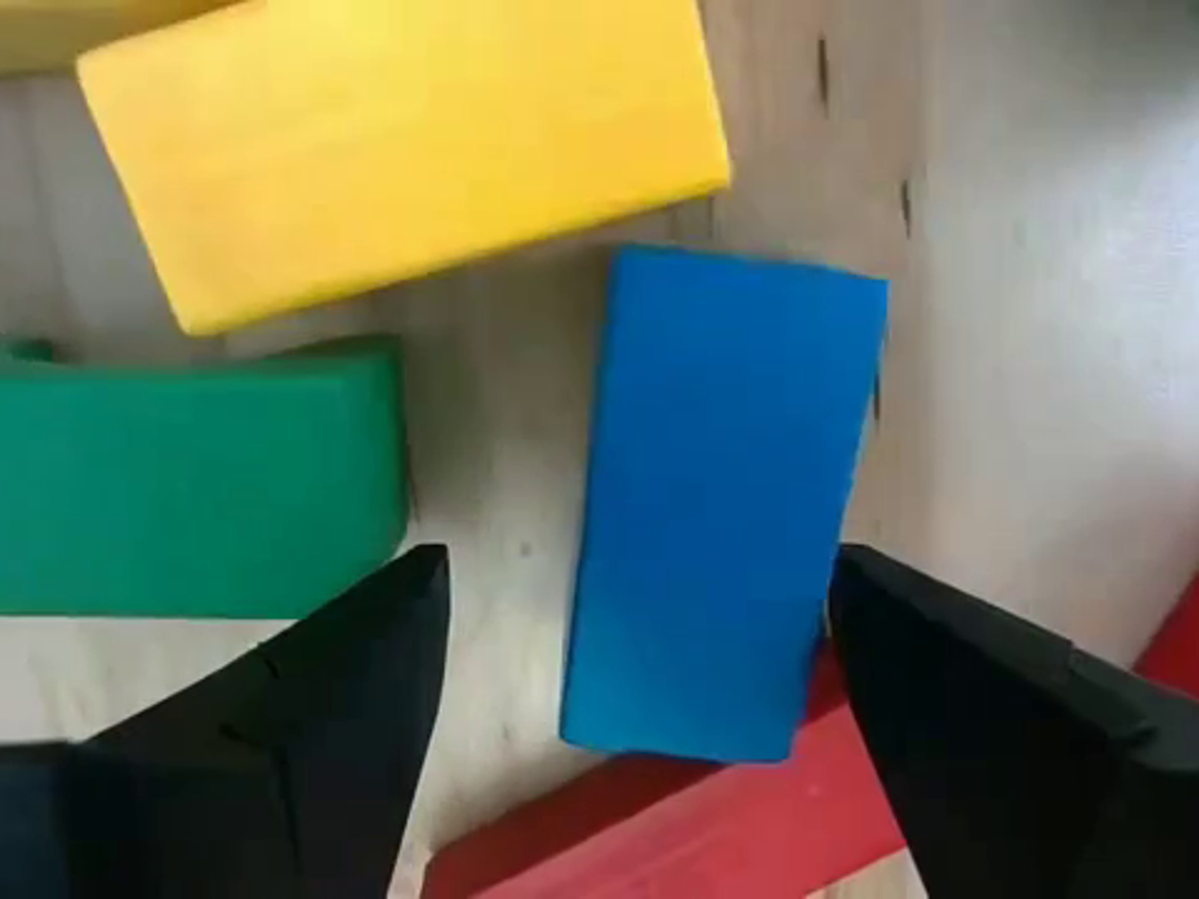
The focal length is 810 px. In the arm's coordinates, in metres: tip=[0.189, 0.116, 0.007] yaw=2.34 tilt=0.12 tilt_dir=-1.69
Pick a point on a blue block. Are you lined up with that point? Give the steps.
Blue block: pixel (718, 503)
Going straight down, the gripper lands at: (663, 589)
Error right in the image ≈ 0.006 m
Error up in the image ≈ 0.016 m
Image right, in the arm's axes = (cos(yaw), sin(yaw)) = (cos(2.34), sin(2.34)) = (-0.696, 0.718)
Image up, in the arm's axes = (-sin(yaw), cos(yaw)) = (-0.718, -0.696)
Move = error right × image right + error up × image up = 0.006 × (-0.696, 0.718) + 0.016 × (-0.718, -0.696) = (-0.016, -0.007) m
New position = tip + move = (0.189, 0.116) + (-0.016, -0.007) = (0.173, 0.109) m
Distance to move = √((-0.016)² + (-0.007)²) = 0.017 m
Lined up (within 0.02 m)? 0.017 < 0.02, so yes
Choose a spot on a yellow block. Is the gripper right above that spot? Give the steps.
Yellow block: pixel (400, 136)
Going straight down, the gripper lands at: (663, 589)
Error right in the image ≈ -0.028 m
Error up in the image ≈ 0.055 m
Image right, in the arm's axes = (cos(yaw), sin(yaw)) = (cos(2.34), sin(2.34)) = (-0.696, 0.718)
Image up, in the arm's axes = (-sin(yaw), cos(yaw)) = (-0.718, -0.696)
Move = error right × image right + error up × image up = -0.028 × (-0.696, 0.718) + 0.055 × (-0.718, -0.696) = (-0.020, -0.058) m
New position = tip + move = (0.189, 0.116) + (-0.020, -0.058) = (0.169, 0.058) m
Distance to move = √((-0.020)² + (-0.058)²) = 0.061 m
Lined up (within 0.02 m)? 0.061 ≥ 0.02, so no
